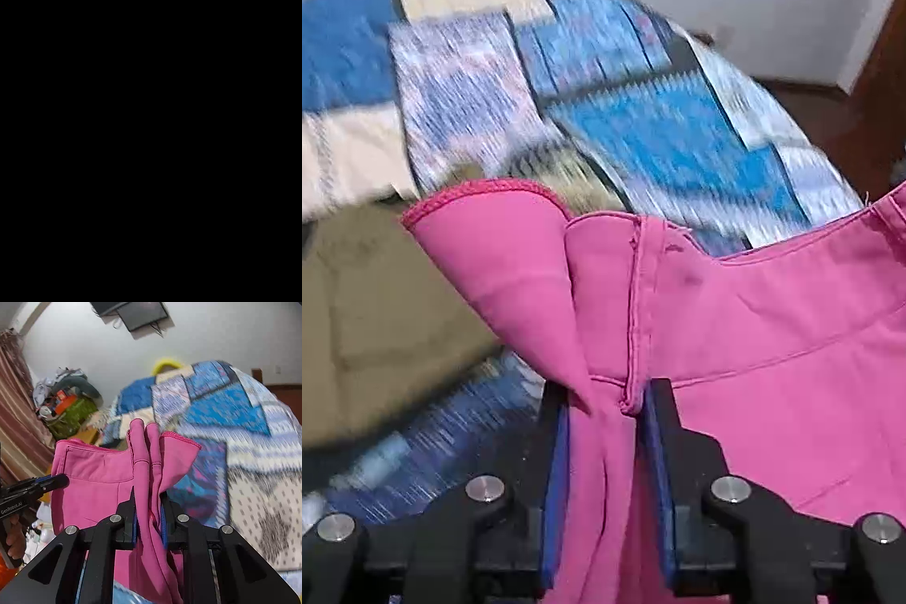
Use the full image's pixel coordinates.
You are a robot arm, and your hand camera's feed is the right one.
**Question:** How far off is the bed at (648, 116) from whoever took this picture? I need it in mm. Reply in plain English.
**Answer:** The distance between the camera and the bed at (648, 116) comes out to 582 mm.

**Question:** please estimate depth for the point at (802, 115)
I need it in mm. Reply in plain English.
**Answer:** Measured from the camera, the point at (802, 115) is 1980 mm away.

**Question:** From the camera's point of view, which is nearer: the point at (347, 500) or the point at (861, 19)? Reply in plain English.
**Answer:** Between the point at (347, 500) and the point at (861, 19), the one that comes first in depth is the point at (347, 500).

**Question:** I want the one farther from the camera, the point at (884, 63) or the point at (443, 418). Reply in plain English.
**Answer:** From the camera's viewpoint, the farther of the point at (884, 63) and the point at (443, 418) is the point at (884, 63).

